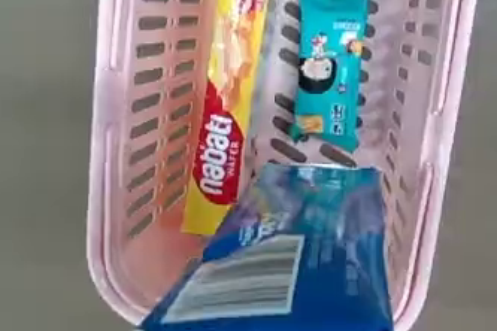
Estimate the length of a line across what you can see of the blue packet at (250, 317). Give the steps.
Physical size ≈ 4.5 cm
Edges: (147, 317), (391, 317)
Apparent size = 391 − 147 = 244 px
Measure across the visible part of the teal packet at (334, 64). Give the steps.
Physical size ≈ 4.5 cm
Edges: (299, 63), (360, 66)
Apparent size = √((360 − 299)² + (66 − 63)²) = 61 px
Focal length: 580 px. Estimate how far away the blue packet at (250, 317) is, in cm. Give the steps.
Depth = focal length × physical size ÷ apparent size = 580 × 4.5 ÷ 244 = 10.7 cm
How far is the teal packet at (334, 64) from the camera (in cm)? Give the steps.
Depth = focal length × physical size ÷ apparent size = 580 × 4.5 ÷ 61 = 42.8 cm
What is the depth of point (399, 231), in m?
0.365
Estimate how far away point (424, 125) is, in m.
0.332
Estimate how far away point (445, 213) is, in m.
0.480
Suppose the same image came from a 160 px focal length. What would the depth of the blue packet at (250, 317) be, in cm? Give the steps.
Depth = focal length × physical size ÷ apparent size = 160 × 4.5 ÷ 244 = 3.0 cm
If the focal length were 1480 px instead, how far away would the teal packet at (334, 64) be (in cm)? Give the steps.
Depth = focal length × physical size ÷ apparent size = 1480 × 4.5 ÷ 61 = 109.2 cm
